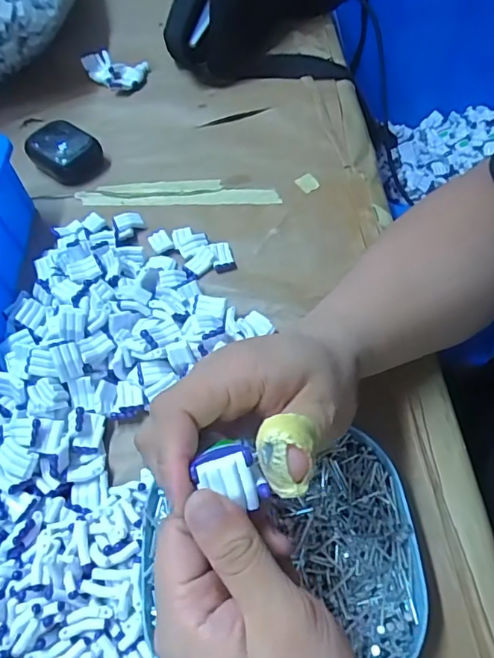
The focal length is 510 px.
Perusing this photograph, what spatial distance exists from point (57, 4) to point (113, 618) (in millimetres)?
580

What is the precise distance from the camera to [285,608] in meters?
0.18

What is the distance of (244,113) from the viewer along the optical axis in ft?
1.72

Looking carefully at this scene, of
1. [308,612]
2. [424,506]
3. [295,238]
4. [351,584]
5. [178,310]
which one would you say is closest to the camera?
[308,612]

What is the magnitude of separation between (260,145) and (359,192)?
11.4 centimetres

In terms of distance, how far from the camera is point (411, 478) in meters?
0.31

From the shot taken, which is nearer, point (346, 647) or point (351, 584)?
point (346, 647)

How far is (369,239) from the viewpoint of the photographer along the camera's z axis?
42.3 cm

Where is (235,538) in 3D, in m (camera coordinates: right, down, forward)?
(-0.004, 0.078, 0.188)

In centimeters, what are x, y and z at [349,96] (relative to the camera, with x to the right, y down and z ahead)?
(10.9, -24.7, 53.8)

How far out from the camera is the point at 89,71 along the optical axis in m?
0.58

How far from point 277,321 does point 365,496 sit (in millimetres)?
145

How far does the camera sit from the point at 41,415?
1.086 ft

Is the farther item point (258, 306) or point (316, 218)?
point (316, 218)

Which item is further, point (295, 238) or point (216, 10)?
point (216, 10)

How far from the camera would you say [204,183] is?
0.47 meters

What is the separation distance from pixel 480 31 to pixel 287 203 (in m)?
0.63

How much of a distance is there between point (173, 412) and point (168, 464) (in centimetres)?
2.0

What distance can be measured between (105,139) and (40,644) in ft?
1.45

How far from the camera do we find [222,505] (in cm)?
19.2

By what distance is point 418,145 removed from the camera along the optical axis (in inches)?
32.60

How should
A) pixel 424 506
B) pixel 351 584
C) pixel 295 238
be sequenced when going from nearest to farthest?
pixel 351 584, pixel 424 506, pixel 295 238

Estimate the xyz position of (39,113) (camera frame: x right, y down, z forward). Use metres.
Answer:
(-0.230, -0.239, 0.561)
